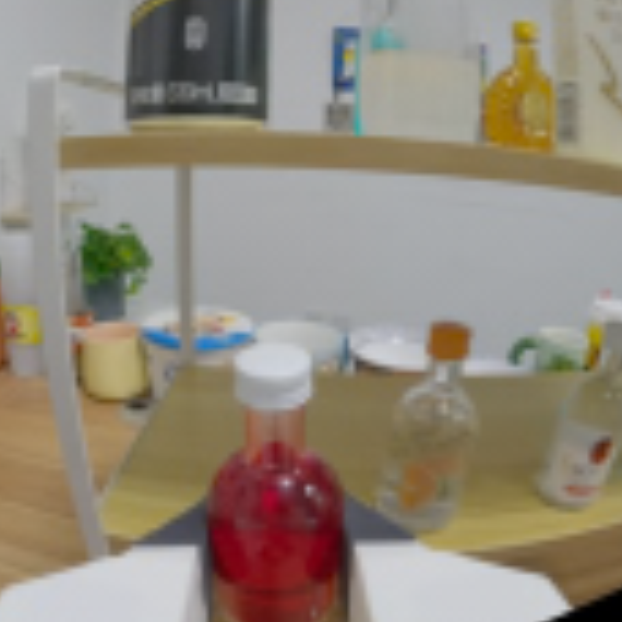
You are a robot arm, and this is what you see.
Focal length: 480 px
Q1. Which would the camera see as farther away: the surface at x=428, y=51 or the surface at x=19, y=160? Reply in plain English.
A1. I think the surface at x=19, y=160.

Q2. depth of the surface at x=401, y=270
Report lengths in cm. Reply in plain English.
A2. 203.5 cm, roughly.

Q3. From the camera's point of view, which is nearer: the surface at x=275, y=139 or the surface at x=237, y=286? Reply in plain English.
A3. The surface at x=275, y=139 is nearer.

